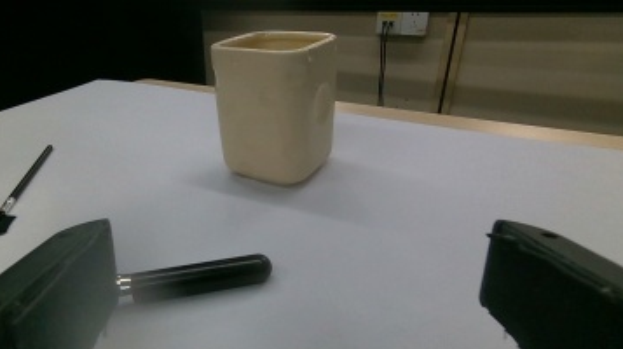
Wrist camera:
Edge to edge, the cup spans 0.097 m.
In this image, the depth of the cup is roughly 0.261 m.
